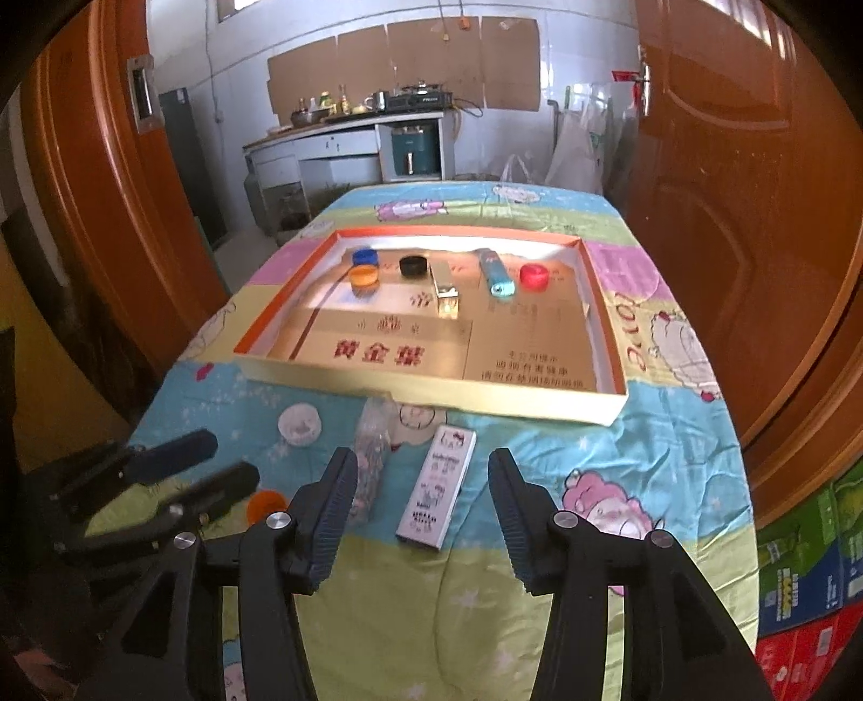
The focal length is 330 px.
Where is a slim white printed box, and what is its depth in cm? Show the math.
Position in the image: (438, 494)
Edge pixels: (417, 478), (459, 492)
Apparent size = sqrt((459 - 417)^2 + (492 - 478)^2) = 44 px
Actual size: about 2.5 cm
Depth = focal length * actual size / apparent size = 330 * 2.5 / 44 = 18.8 cm
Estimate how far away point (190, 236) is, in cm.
29.2
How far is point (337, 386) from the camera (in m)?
0.24
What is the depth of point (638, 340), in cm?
26.1
